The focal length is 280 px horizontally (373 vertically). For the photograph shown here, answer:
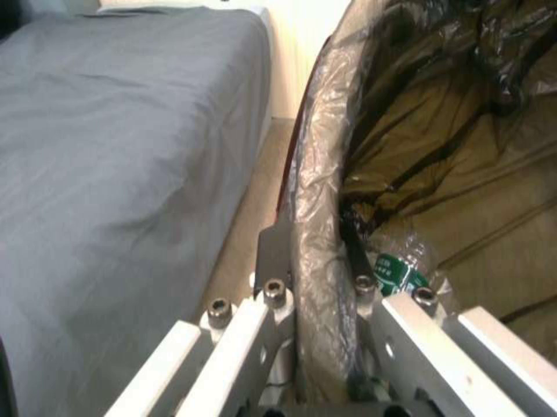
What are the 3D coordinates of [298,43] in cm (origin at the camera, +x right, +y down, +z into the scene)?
(6.2, -36.1, 80.7)

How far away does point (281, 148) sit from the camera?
878mm

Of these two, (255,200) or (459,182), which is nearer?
(459,182)

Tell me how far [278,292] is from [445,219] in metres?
0.173

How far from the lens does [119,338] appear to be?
1.049 ft

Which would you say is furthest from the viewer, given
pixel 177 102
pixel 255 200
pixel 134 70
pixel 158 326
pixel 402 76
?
pixel 255 200

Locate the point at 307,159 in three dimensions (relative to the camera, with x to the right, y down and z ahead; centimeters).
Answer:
(1.2, -1.5, 11.1)

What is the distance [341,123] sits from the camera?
112 millimetres

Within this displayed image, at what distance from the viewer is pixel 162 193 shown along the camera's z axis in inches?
14.89

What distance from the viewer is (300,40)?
2.631 ft

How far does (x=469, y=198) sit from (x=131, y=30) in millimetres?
768

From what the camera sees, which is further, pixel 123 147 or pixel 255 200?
pixel 255 200

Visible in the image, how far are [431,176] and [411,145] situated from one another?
0.096 ft

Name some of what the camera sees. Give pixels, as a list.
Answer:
- bottle (400,273)

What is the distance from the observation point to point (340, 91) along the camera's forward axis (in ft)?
0.377

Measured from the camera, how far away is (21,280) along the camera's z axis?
0.902ft

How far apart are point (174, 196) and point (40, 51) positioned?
566 mm

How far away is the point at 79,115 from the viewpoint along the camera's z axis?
18.11 inches
